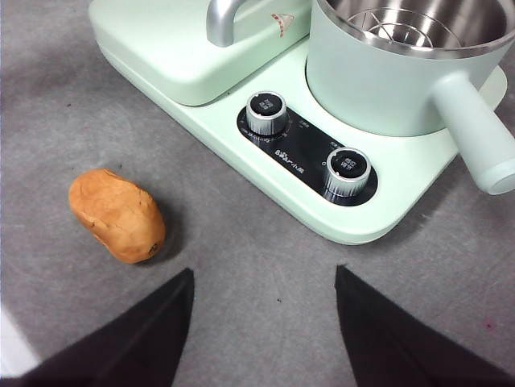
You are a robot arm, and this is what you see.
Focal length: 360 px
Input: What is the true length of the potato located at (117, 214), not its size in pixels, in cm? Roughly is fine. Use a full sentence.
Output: At full length, the potato located at (117, 214) measures close to 9 centimetres.
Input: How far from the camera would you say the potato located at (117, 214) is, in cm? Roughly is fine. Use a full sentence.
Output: The range from the camera to the potato located at (117, 214) is 28 centimetres.
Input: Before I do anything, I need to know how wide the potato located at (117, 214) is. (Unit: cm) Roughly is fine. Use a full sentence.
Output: The width of the potato located at (117, 214) is 5 centimetres.
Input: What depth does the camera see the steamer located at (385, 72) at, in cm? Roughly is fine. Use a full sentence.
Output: Relative to the camera, the steamer located at (385, 72) sits at a depth of 25 centimetres.
